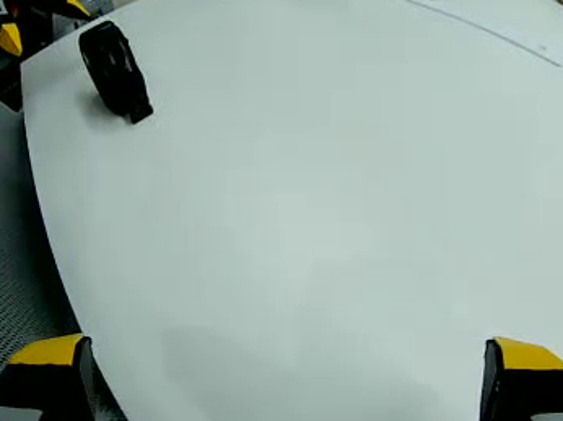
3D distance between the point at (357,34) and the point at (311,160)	9 inches
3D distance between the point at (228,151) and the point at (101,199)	4 inches
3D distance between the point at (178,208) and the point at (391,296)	6 inches
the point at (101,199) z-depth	10 inches
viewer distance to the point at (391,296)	7 inches
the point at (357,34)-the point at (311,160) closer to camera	the point at (311,160)
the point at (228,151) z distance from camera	10 inches
